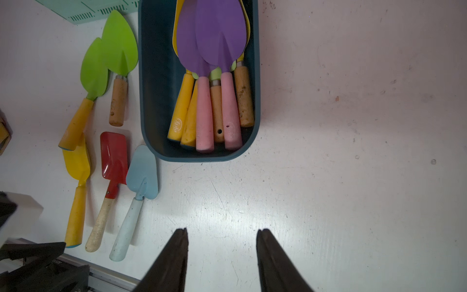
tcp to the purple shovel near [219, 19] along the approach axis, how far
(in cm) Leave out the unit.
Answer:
20.6
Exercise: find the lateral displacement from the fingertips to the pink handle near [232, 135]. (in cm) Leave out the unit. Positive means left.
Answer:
-0.7
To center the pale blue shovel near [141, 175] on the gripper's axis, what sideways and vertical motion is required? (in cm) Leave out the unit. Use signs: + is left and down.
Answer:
15.8, 9.4
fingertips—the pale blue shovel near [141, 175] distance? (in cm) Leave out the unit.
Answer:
26.1
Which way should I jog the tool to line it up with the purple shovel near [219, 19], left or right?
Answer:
left
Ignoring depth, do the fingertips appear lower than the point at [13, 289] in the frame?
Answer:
no
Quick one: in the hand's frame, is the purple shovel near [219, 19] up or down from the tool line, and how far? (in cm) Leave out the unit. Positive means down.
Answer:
-13.1
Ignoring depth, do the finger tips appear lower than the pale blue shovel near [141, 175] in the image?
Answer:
yes
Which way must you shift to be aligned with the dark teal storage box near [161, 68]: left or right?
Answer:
left
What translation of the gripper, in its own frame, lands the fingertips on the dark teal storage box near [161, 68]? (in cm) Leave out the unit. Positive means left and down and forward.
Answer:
10.7, -7.4, 22.5
